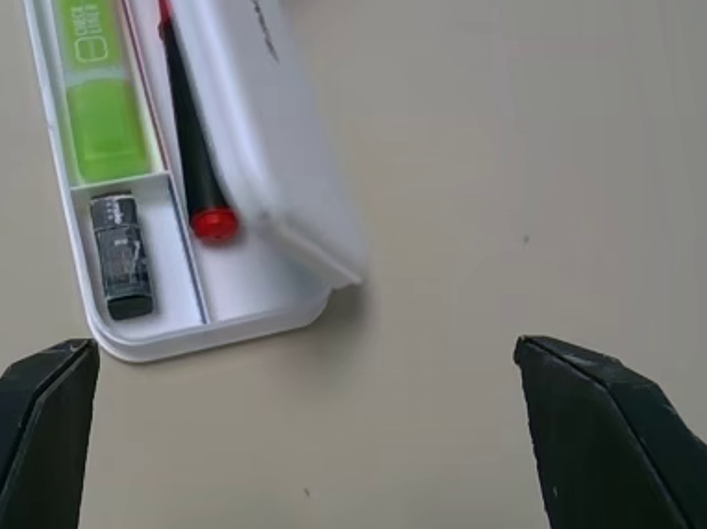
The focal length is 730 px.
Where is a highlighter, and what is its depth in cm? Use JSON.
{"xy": [104, 134], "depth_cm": 26.3}
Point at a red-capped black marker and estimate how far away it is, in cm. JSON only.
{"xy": [211, 217], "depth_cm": 24.8}
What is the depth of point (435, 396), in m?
0.25
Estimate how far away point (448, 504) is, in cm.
23.6
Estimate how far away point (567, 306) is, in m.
0.27
